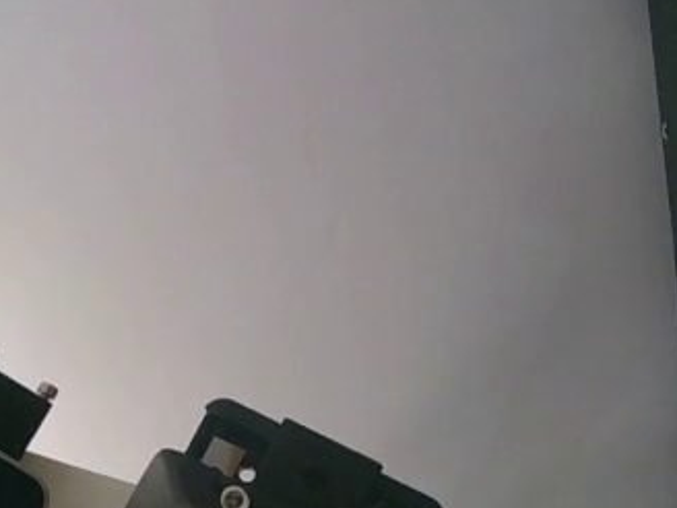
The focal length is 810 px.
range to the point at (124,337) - 0.71 m
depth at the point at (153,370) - 0.72 m
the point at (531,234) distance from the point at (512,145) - 0.08 m
